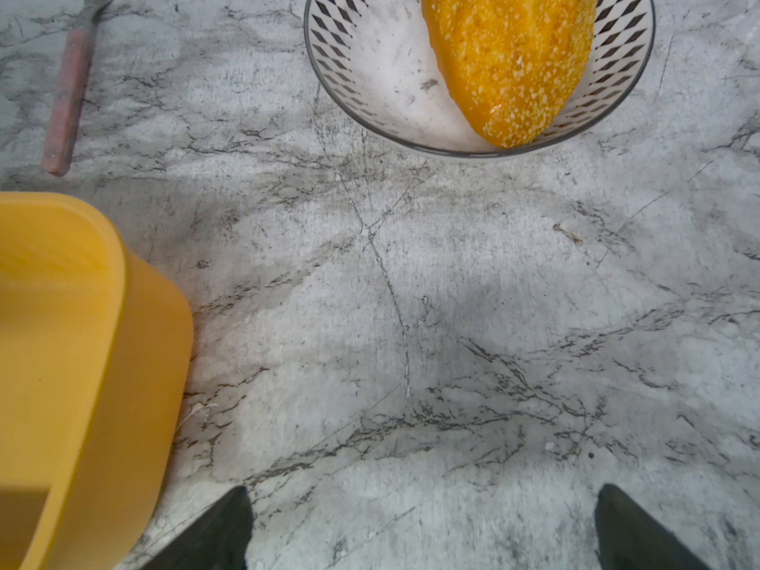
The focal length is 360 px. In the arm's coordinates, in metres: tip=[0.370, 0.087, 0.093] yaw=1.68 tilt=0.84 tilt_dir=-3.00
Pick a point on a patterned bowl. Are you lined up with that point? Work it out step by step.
Patterned bowl: at (364, 81)
Going straight down, the gripper lands at: (433, 487)
Gap right in the picture ≈ -0.045 m
Gap up in the picture ≈ 0.230 m
Picture right, in the arm's axes = (cos(yaw), sin(yaw)) = (cos(1.68), sin(1.68)) = (-0.109, 0.994)
Picture up, in the arm's axes = (-sin(yaw), cos(yaw)) = (-0.994, -0.109)
Move = gap right * picture right + gap up * picture up = -0.045 * (-0.109, 0.994) + 0.230 * (-0.994, -0.109) = (-0.224, -0.070) m
Goal = tip + move = (0.370, 0.087) + (-0.224, -0.070) = (0.146, 0.017) m
Distance to move = sqrt((-0.224)^2 + (-0.070)^2) = 0.235 m
Lined up (within 0.02 m)? 0.235 >= 0.02, so no
